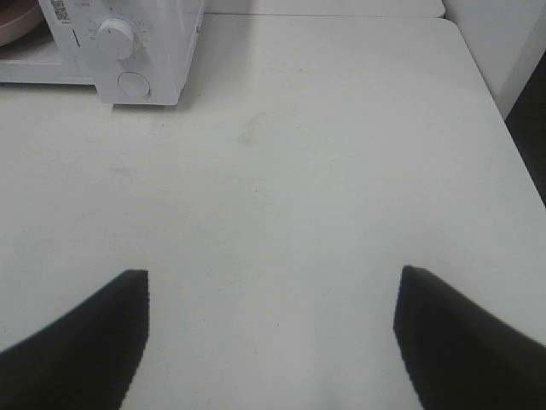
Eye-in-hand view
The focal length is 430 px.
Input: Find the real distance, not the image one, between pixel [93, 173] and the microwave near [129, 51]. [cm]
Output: The vector from pixel [93, 173] to the microwave near [129, 51] has a length of 13.5 centimeters.
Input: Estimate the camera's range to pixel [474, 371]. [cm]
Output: The z-distance from the camera to pixel [474, 371] is 8.1 centimeters.
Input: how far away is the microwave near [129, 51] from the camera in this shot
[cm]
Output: The microwave near [129, 51] lies at roughly 43.7 centimeters from the camera.
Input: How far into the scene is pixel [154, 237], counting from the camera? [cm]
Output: The z-distance from the camera to pixel [154, 237] is 41.3 centimeters.
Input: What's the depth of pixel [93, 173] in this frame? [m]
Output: In camera coordinates, pixel [93, 173] has a depth of 0.464 meters.
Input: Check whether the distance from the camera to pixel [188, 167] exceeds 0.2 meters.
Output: Yes
